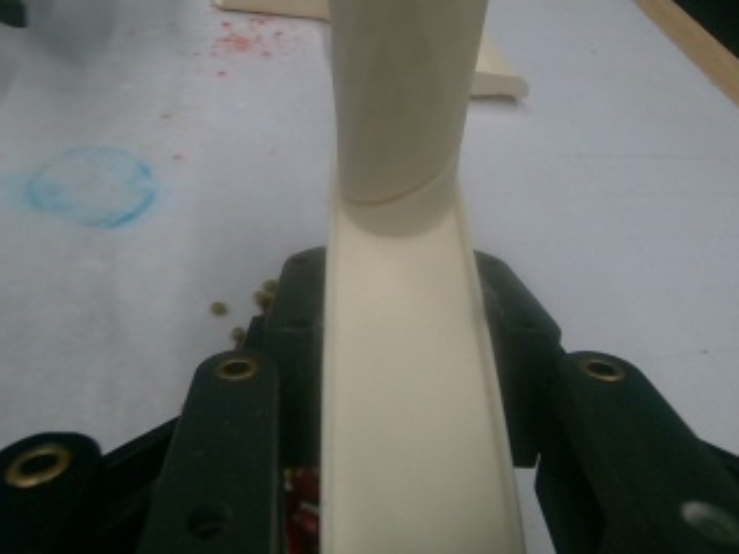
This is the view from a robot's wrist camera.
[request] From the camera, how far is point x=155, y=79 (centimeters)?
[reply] About 24.4 cm.
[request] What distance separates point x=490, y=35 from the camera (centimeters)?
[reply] 33.9 cm.
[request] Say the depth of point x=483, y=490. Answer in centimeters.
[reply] 6.7 cm or so.
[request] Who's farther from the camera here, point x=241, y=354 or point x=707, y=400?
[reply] Point x=707, y=400, by depth.
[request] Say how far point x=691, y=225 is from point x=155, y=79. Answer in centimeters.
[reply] Close to 27.7 cm.
